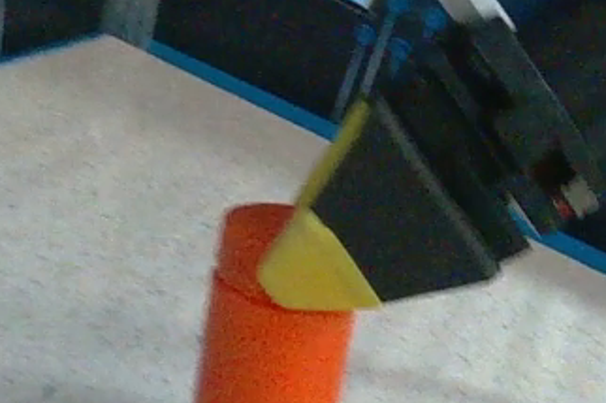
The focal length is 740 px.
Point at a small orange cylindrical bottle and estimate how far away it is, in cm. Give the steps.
Position in the image: (273, 360)
Edge pixels: (202, 356), (341, 380)
Apparent span = √((341 - 202)² + (380 - 356)²) = 141 px
Actual span ≈ 4.8 cm
Distance from the camera = focal length · actual span / apparent span = 740 · 4.8 / 141 = 25.2 cm
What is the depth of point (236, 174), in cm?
58.6
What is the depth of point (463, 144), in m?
0.207
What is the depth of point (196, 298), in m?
0.444
